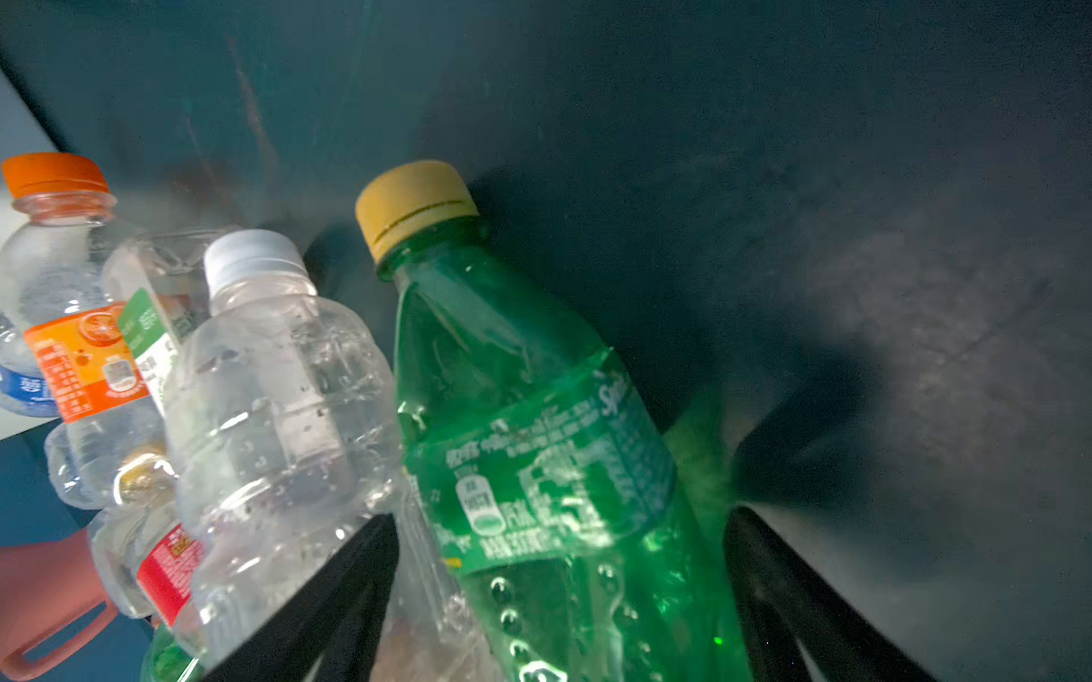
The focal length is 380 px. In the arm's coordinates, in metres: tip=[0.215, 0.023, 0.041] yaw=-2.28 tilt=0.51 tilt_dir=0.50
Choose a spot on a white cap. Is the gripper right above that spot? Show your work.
White cap: at (248, 254)
Going straight down, the gripper lands at: (543, 533)
Error right in the picture ≈ -0.110 m
Error up in the picture ≈ 0.057 m
Picture right, in the arm's axes = (cos(yaw), sin(yaw)) = (cos(-2.28), sin(-2.28)) = (-0.651, -0.759)
Picture up, in the arm's axes = (-sin(yaw), cos(yaw)) = (0.759, -0.651)
Move = error right × picture right + error up × picture up = -0.110 × (-0.651, -0.759) + 0.057 × (0.759, -0.651) = (0.115, 0.046) m
New position = tip + move = (0.215, 0.023) + (0.115, 0.046) = (0.330, 0.069) m
Distance to move = √(0.115² + 0.046²) = 0.124 m
Lined up (within 0.02 m)? 0.124 ≥ 0.02, so no
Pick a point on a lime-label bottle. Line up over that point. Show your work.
Lime-label bottle: at (540, 462)
Going straight down, the gripper lands at: (543, 533)
Error right in the picture ≈ 0.005 m
Error up in the picture ≈ 0.028 m
Picture right, in the arm's axes = (cos(yaw), sin(yaw)) = (cos(-2.28), sin(-2.28)) = (-0.651, -0.759)
Picture up, in the arm's axes = (-sin(yaw), cos(yaw)) = (0.759, -0.651)
Move = error right × picture right + error up × picture up = 0.005 × (-0.651, -0.759) + 0.028 × (0.759, -0.651) = (0.018, -0.022) m
New position = tip + move = (0.215, 0.023) + (0.018, -0.022) = (0.233, 0.001) m
Distance to move = √(0.018² + (-0.022)²) = 0.028 m
Already lined up (within 0.02 m)? 0.028 ≥ 0.02, so no
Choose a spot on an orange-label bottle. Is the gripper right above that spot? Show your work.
Orange-label bottle: at (111, 377)
Going straight down, the gripper lands at: (543, 533)
Error right in the picture ≈ -0.202 m
Error up in the picture ≈ 0.003 m
Picture right, in the arm's axes = (cos(yaw), sin(yaw)) = (cos(-2.28), sin(-2.28)) = (-0.651, -0.759)
Picture up, in the arm's axes = (-sin(yaw), cos(yaw)) = (0.759, -0.651)
Move = error right × picture right + error up × picture up = -0.202 × (-0.651, -0.759) + 0.003 × (0.759, -0.651) = (0.134, 0.151) m
New position = tip + move = (0.215, 0.023) + (0.134, 0.151) = (0.349, 0.174) m
Distance to move = √(0.134² + 0.151²) = 0.202 m
Lined up (within 0.02 m)? 0.202 ≥ 0.02, so no
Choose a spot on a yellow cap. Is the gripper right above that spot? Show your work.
Yellow cap: at (418, 195)
Going straight down, the gripper lands at: (543, 533)
Error right in the picture ≈ -0.032 m
Error up in the picture ≈ 0.075 m
Picture right, in the arm's axes = (cos(yaw), sin(yaw)) = (cos(-2.28), sin(-2.28)) = (-0.651, -0.759)
Picture up, in the arm's axes = (-sin(yaw), cos(yaw)) = (0.759, -0.651)
Move = error right × picture right + error up × picture up = -0.032 × (-0.651, -0.759) + 0.075 × (0.759, -0.651) = (0.078, -0.025) m
New position = tip + move = (0.215, 0.023) + (0.078, -0.025) = (0.293, -0.002) m
Distance to move = √(0.078² + (-0.025)²) = 0.082 m
Lined up (within 0.02 m)? 0.082 ≥ 0.02, so no
